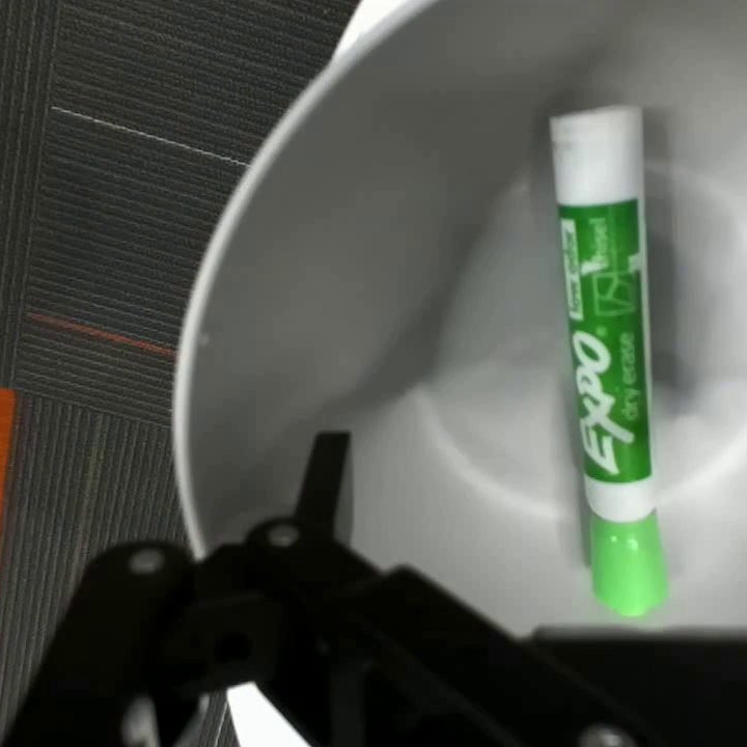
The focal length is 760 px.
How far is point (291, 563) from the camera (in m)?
0.108
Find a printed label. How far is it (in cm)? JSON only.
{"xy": [604, 327], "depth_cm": 16.3}
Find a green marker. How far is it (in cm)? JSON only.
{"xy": [618, 384], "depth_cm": 16.6}
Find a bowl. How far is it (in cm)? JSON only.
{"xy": [313, 312], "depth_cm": 15.5}
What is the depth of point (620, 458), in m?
0.173
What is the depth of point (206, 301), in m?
0.126
